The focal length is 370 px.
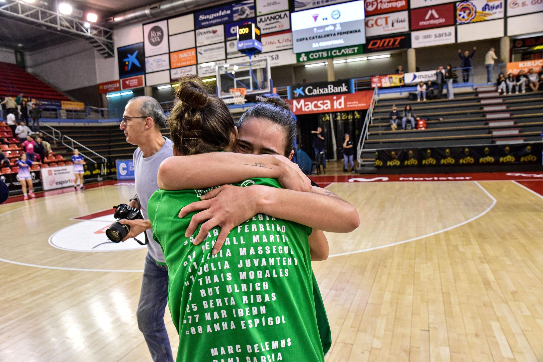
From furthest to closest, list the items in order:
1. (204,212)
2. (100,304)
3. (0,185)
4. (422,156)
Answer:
(422,156)
(100,304)
(0,185)
(204,212)

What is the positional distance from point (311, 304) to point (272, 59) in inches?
799

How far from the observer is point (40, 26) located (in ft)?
72.5

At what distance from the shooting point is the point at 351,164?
1538cm

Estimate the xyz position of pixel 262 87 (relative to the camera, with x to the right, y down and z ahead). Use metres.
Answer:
(-0.33, -3.51, 13.95)

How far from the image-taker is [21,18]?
2048cm

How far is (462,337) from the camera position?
287 centimetres

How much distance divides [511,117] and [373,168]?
578 centimetres

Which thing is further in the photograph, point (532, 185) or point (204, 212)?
point (532, 185)

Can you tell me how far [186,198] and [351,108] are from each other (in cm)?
1583

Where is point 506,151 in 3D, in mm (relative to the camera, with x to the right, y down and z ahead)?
(7452, -947, 11727)

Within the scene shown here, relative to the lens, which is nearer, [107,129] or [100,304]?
[100,304]

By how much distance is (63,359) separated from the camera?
2.89m

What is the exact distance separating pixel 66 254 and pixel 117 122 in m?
18.5

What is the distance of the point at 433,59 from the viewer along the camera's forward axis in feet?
64.7

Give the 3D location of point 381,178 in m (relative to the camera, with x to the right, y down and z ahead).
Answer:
(3.62, -0.08, 12.15)

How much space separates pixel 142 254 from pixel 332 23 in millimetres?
16512

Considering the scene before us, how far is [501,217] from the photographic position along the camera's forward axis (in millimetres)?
6441

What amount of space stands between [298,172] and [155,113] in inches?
65.5

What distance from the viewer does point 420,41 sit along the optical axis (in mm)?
17969

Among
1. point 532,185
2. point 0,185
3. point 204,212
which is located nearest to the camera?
point 204,212

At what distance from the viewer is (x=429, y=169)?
12680 mm

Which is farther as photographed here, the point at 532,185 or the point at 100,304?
the point at 532,185
